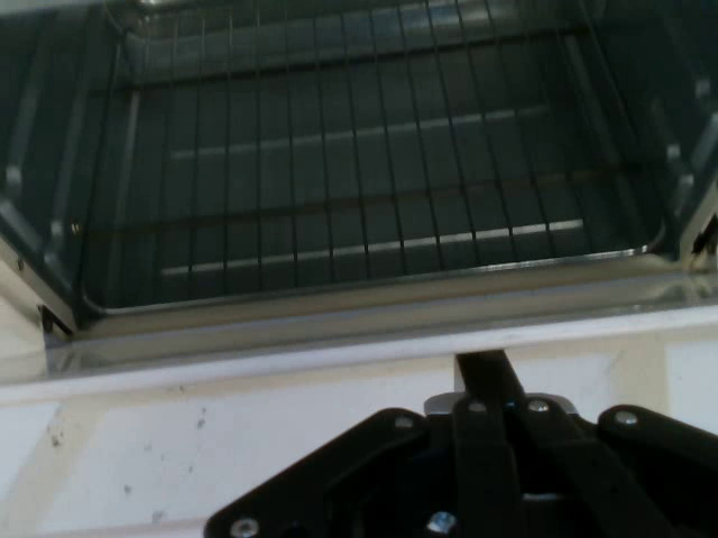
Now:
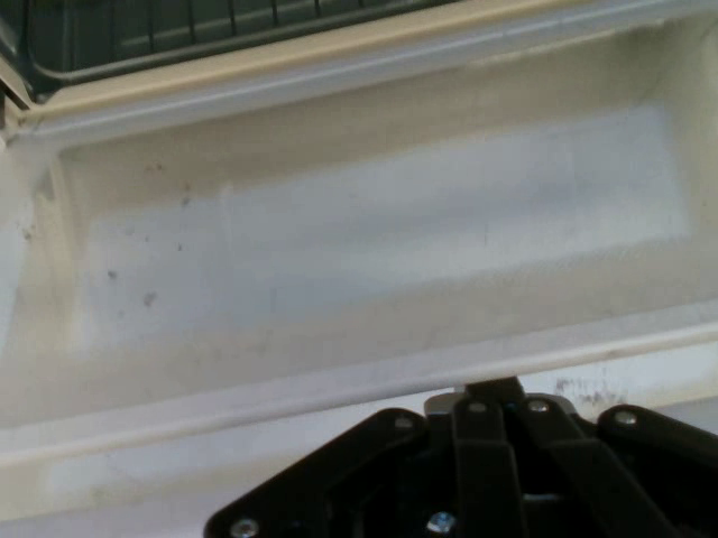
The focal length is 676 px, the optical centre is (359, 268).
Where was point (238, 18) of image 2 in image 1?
[264, 261]
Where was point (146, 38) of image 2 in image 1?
[185, 269]
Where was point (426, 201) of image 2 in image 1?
hidden
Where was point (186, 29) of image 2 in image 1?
[220, 265]
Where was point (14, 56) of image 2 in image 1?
[66, 291]
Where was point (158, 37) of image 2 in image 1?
[196, 270]
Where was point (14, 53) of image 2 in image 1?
[67, 288]
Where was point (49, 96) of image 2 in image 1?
[92, 324]
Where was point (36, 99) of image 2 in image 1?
[83, 323]
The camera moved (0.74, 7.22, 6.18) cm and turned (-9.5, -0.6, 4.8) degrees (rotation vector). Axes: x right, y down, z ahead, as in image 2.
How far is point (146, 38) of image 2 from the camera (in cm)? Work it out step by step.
In image 1: (185, 269)
Lens distortion: small
Corrected for the turn = (185, 269) rotated by (9.5, 0.6, -4.8) degrees = (186, 171)
Parallax in y = 171 - 38 = 133 px
Pixels from centre = 171 - 268 = -97 px
Depth = (focal length · move down - pixels from centre · move ahead) / parallax = (676 · 7.22 - (-97) · 6.18) / 133 = (4880.72 - (-599.46)) / 133 = 5480.18 / 133 = 41.2 cm
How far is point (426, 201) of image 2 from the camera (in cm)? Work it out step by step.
In image 1: hidden, so can't triangulate
Estimated depth ≈ 36.4 cm
